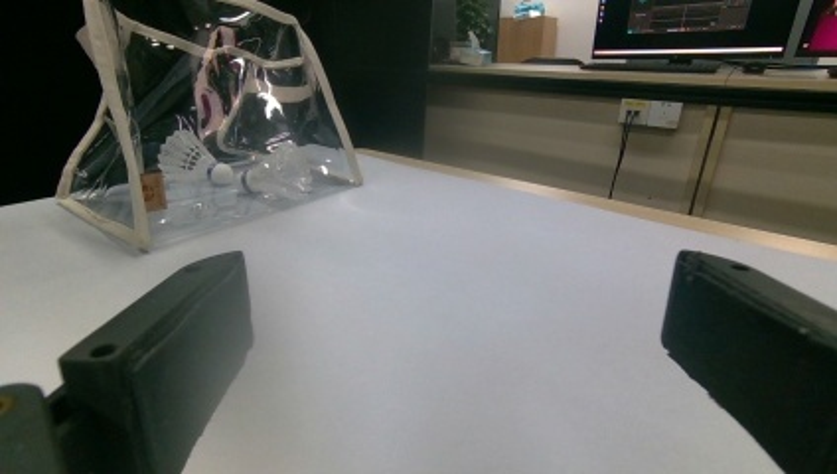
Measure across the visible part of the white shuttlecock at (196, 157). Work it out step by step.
Actual size ≈ 3.7 cm
Endpoints: (195, 180), (198, 139)
Size in pixels = √((198 - 195)² + (180 - 139)²) = 41 px
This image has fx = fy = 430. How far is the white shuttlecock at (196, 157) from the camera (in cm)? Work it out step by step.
Distance from the camera = focal length × actual size / size in pixels = 430 × 3.7 / 41 = 38.8 cm
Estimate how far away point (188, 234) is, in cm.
37.6
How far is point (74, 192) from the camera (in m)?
0.425
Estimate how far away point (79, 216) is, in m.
0.400
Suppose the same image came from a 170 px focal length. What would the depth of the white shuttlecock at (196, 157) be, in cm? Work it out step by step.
Distance from the camera = focal length × actual size / size in pixels = 170 × 3.7 / 41 = 15.3 cm
